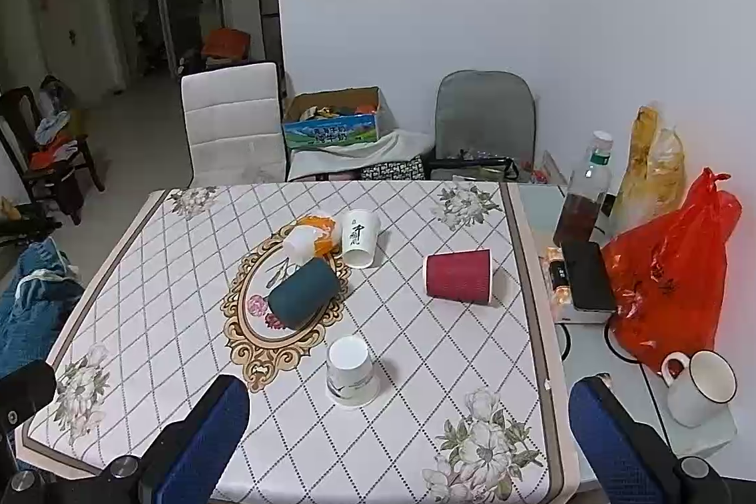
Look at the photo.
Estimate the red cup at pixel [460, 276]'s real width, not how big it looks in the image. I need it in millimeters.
Approx. 74 millimeters
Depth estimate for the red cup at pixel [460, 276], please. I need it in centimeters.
Approx. 61.7 centimeters
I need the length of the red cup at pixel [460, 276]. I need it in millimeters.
Approx. 107 millimeters
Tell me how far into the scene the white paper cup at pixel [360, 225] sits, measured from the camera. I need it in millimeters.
Approx. 707 millimeters
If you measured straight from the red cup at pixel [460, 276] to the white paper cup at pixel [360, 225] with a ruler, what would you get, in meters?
Approx. 0.204 meters
